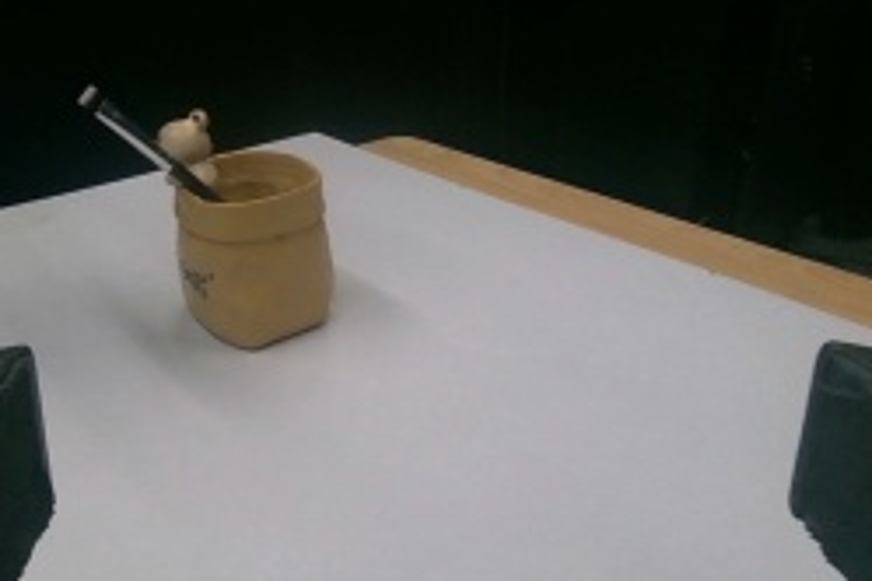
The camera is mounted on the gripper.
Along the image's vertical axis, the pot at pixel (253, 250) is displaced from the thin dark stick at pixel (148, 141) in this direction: down.
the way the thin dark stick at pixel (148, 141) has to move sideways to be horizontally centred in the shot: right.
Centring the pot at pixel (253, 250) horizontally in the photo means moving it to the right.
